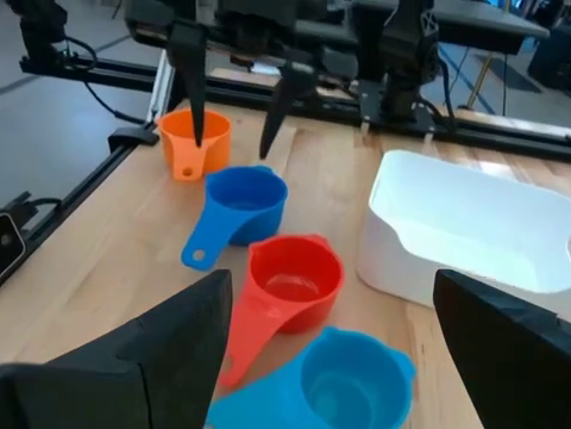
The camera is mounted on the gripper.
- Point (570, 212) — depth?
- Around 14.0 inches.
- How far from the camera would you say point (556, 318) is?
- Around 2.9 inches.
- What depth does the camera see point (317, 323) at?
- Around 12.2 inches.
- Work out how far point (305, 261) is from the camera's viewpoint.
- Around 13.3 inches.
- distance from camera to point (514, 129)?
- Around 26.4 inches.
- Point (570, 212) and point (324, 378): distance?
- Around 11.3 inches.
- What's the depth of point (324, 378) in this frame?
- Around 10.7 inches.
